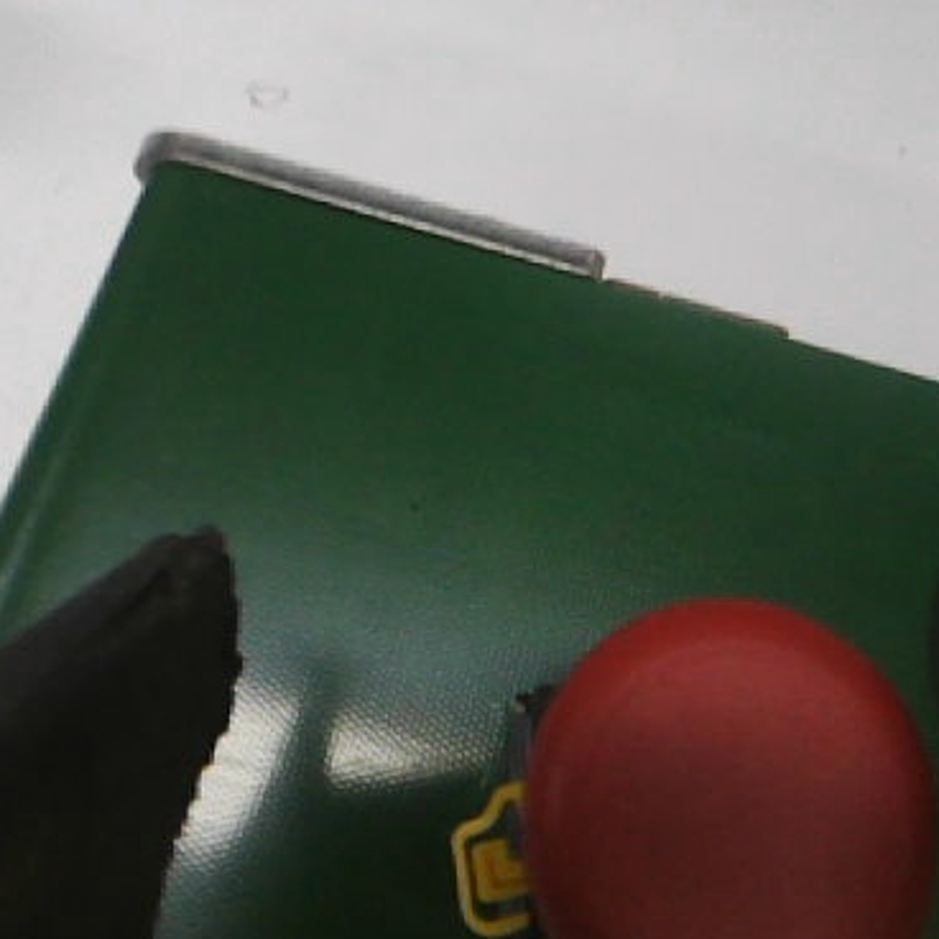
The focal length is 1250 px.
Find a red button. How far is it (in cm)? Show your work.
Position in the image: (733, 792)
Edges: (526, 798), (932, 798)
Span in the image = 932 − 526 = 406 px
True span ≈ 3.6 cm
Depth = focal length × true span / span in the image = 1250 × 3.6 / 406 = 11.1 cm
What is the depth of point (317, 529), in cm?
18.8
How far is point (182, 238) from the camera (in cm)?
20.2
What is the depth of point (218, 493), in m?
0.189
